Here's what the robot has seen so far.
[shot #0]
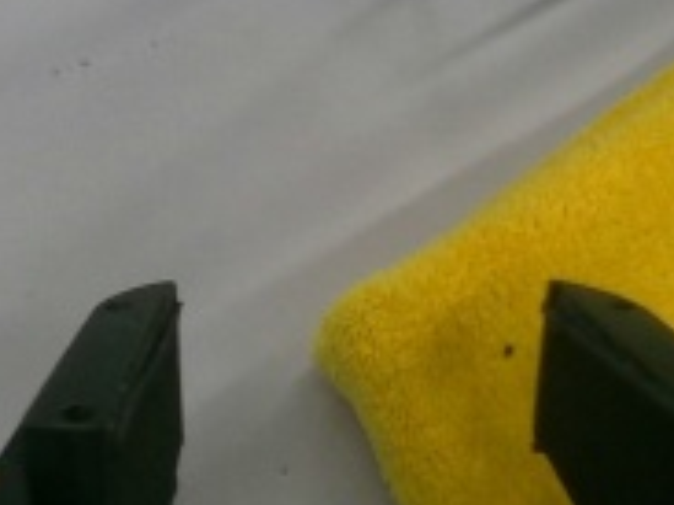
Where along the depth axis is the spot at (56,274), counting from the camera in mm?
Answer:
Roughly 136 mm.
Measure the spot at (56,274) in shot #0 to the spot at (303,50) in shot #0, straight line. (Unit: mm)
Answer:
Around 71 mm.
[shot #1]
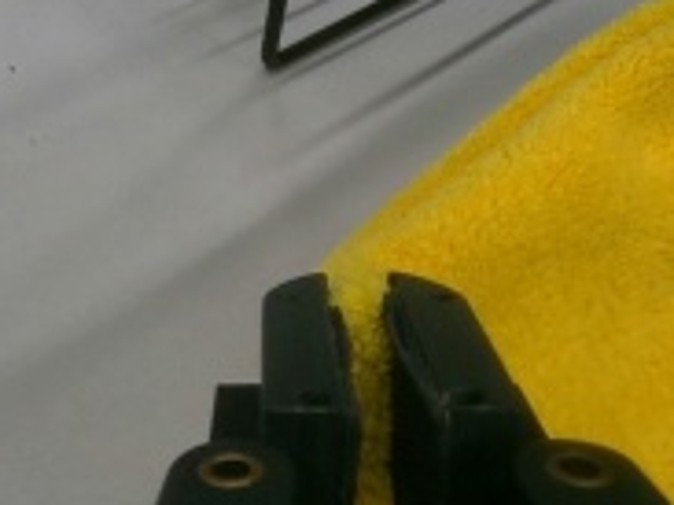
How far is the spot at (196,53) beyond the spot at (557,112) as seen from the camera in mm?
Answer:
Around 76 mm, I think.
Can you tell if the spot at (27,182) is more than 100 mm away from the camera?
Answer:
Yep.
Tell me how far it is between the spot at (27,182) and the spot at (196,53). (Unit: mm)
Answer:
Straight line: 60 mm.
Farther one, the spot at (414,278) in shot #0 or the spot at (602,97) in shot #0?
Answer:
I'd go with the spot at (602,97) in shot #0.
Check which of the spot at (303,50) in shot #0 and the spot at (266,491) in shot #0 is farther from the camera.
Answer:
Farther: the spot at (303,50) in shot #0
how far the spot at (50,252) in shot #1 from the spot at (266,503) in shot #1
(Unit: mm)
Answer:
That's roughly 113 mm.
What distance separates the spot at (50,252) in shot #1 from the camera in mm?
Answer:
The depth is 160 mm.
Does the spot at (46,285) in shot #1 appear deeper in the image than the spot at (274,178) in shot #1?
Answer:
Nope.
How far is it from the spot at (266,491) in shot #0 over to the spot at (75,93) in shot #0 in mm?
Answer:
I get 87 mm.
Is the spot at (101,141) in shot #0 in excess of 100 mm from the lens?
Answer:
Yep.
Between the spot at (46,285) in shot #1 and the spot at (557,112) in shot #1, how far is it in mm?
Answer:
That's roughly 101 mm.
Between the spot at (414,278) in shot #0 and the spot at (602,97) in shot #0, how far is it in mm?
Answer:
I get 85 mm.
